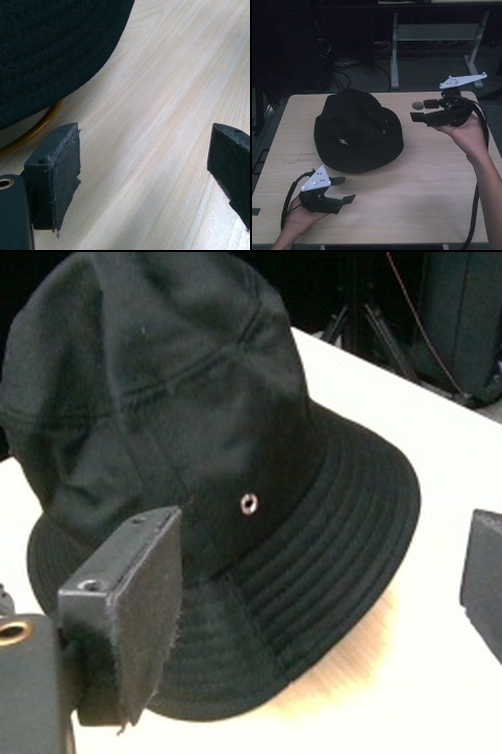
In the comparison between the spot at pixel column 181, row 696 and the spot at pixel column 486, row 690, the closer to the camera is the spot at pixel column 181, row 696.
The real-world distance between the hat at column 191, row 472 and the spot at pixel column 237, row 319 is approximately 7.2 centimeters.
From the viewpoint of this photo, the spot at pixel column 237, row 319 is 20.3 centimeters away.
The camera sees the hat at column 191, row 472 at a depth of 19.5 centimeters.
